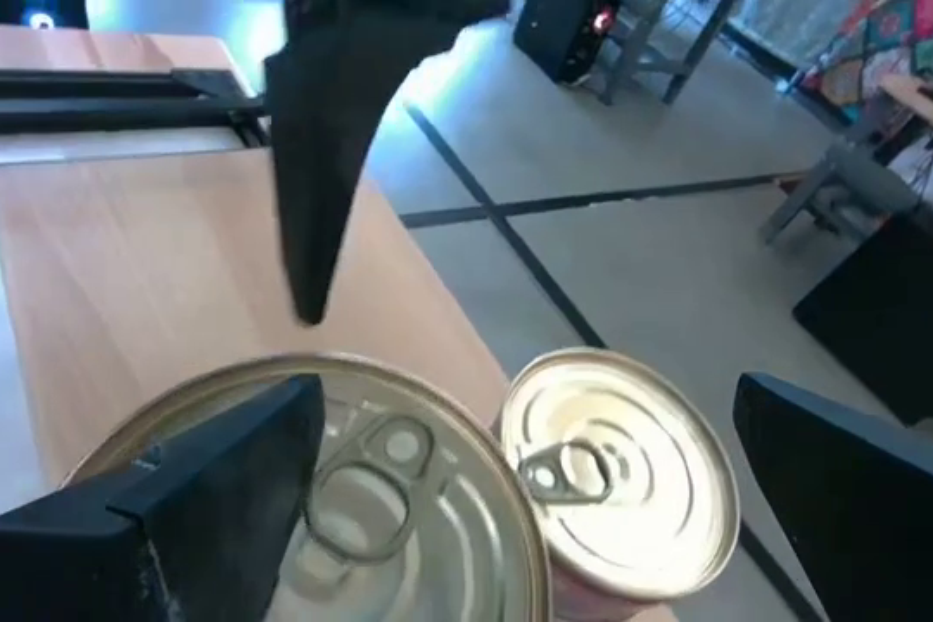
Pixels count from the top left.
How far is the tin at pixel 614,448 from the end effector fingertips, in inches? Tell me briefly. -> 3.4in away.
